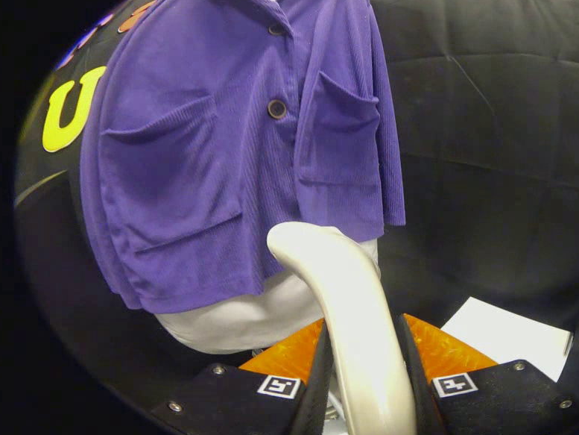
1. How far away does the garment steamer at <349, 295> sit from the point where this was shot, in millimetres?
123
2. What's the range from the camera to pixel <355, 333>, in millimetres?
105
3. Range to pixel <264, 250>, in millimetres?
259
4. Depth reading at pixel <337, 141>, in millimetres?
259
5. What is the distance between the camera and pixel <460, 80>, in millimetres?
439
